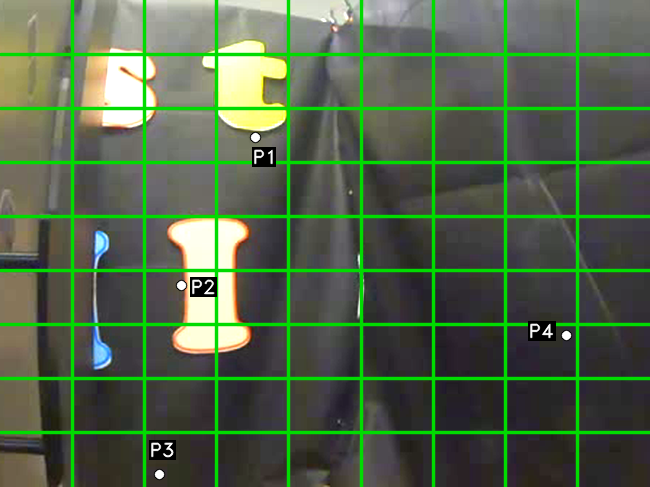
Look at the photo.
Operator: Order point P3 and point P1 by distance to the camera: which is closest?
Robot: point P3
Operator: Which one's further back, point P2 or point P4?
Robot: point P2
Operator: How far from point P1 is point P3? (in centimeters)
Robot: 91.0 cm
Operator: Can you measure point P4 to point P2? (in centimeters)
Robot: 75.2 cm
